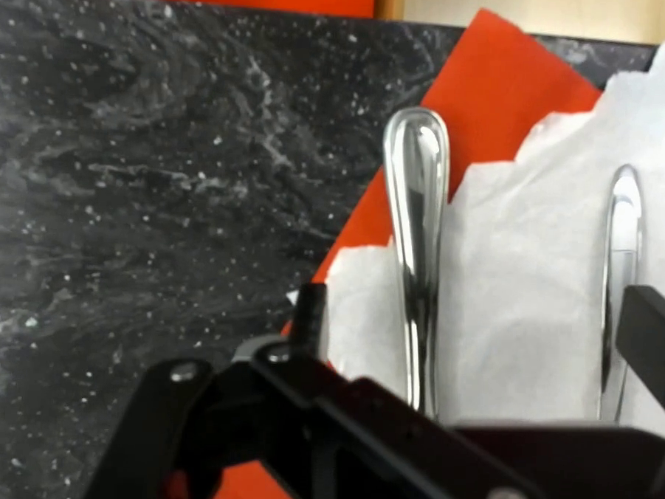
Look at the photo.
* **depth of the smooth silver metal knife at pixel (418,205):** 0.173 m
* **estimated 3D distance, the smooth silver metal knife at pixel (418,205) to pixel (432,280):** 0.025 m
* **the broad-handled silver knife at pixel (418,263) distance to camera:** 0.175 m
* **pixel (46,102) camera range:** 0.176 m
